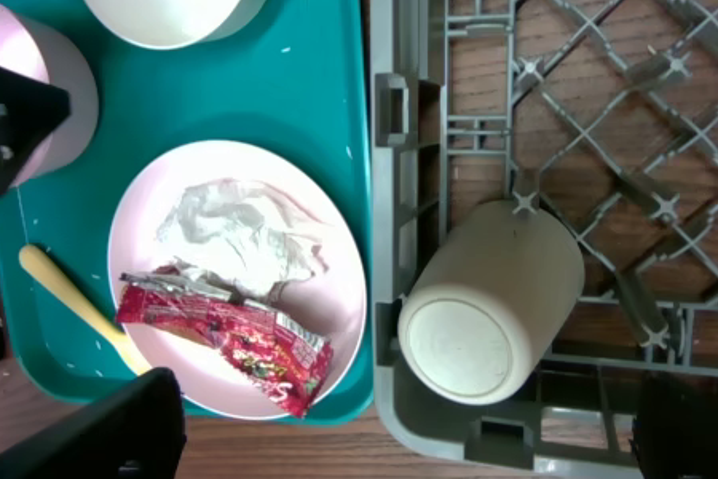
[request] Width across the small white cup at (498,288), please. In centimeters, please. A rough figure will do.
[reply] It's about 6 cm across.
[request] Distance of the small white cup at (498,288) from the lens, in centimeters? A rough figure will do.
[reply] That's 20 cm.
